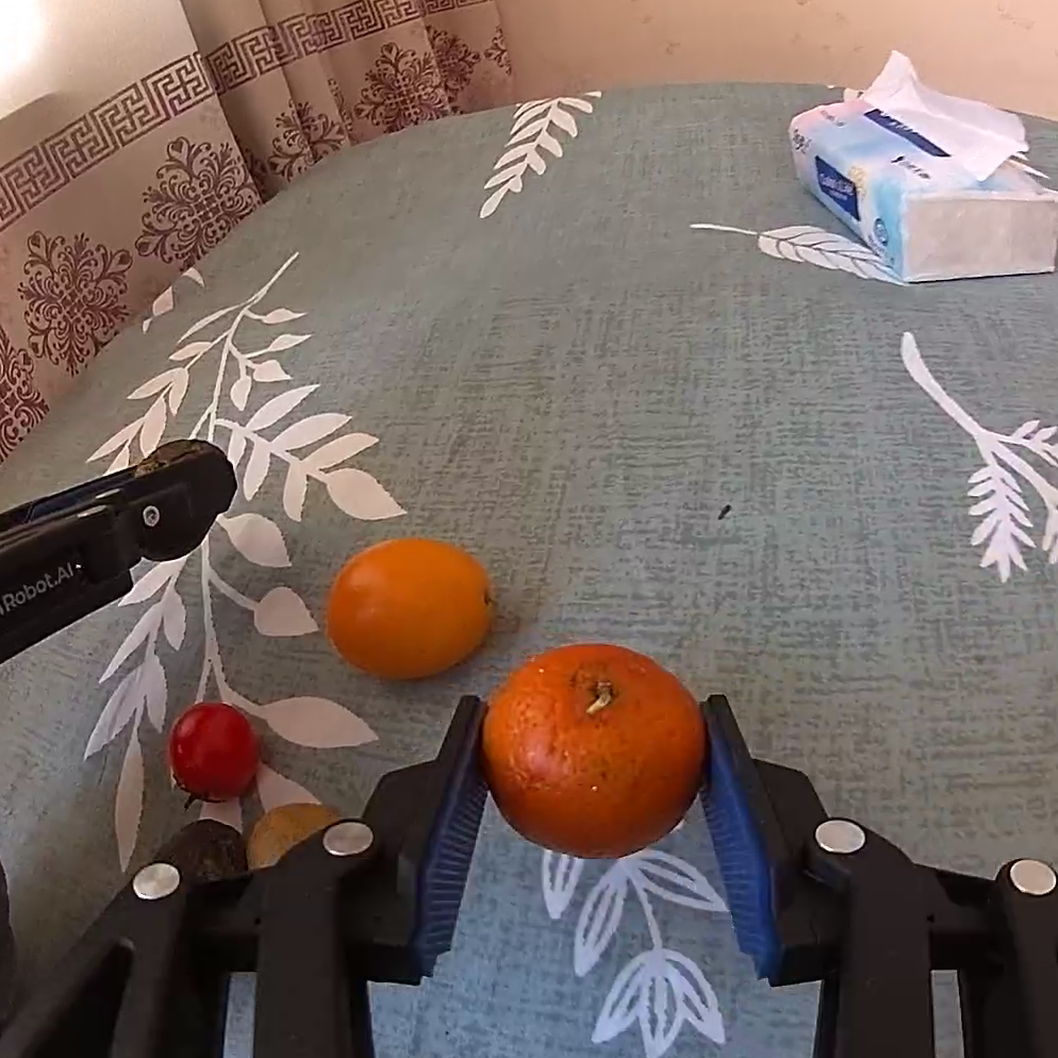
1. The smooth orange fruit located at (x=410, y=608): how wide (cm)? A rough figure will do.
4 centimeters.
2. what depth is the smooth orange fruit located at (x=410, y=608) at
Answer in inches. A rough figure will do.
6 inches.
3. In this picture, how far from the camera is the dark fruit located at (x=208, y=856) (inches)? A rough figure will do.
5 inches.
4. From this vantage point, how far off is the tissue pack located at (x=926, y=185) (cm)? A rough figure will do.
21 centimeters.
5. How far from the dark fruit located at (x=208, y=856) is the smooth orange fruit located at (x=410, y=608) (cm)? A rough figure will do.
8 centimeters.
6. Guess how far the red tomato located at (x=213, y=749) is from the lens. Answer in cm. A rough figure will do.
15 centimeters.
